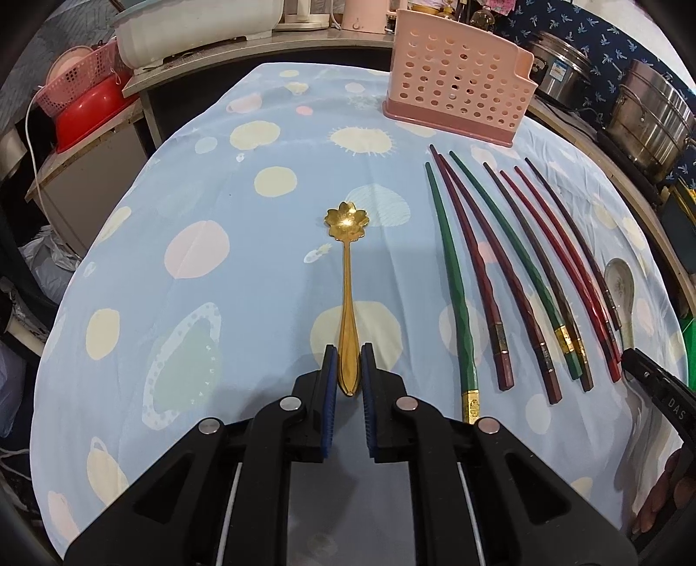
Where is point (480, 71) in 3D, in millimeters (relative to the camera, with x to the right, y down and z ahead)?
(150, -241, 206)

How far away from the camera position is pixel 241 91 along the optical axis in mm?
295

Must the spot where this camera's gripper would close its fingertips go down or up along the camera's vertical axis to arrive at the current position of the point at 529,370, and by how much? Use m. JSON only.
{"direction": "down", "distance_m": 0.018}

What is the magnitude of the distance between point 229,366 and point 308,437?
0.230ft

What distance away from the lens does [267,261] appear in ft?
0.51

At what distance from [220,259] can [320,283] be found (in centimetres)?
6.4

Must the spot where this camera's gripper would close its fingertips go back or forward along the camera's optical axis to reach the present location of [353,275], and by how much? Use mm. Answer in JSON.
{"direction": "forward", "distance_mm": 25}

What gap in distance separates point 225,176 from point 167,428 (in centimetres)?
18.7

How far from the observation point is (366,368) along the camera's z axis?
10.1cm

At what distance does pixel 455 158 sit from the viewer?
0.780 feet

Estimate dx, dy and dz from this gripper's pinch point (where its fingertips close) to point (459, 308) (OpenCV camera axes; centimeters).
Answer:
(6.5, -2.0, 1.7)

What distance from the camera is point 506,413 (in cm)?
11.6

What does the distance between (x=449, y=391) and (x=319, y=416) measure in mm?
79

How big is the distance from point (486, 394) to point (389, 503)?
0.07 meters

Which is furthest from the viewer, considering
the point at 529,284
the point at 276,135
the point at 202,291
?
the point at 276,135

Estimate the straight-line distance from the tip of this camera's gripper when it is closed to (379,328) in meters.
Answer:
0.02

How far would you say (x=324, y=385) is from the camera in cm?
8.7

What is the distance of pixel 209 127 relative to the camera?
235 mm

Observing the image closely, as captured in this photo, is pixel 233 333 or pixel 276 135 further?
pixel 276 135

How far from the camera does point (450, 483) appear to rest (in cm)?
4.4

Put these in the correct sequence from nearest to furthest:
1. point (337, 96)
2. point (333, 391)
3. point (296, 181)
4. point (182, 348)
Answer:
point (333, 391)
point (182, 348)
point (296, 181)
point (337, 96)

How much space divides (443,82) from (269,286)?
0.958 feet

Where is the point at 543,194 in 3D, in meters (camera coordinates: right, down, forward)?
(0.222, -0.101, 0.234)

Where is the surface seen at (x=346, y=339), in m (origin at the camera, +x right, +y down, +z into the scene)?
(-0.001, 0.028, 0.130)

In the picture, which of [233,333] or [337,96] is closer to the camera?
[233,333]

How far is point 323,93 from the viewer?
11.74 inches

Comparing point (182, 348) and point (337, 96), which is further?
point (337, 96)
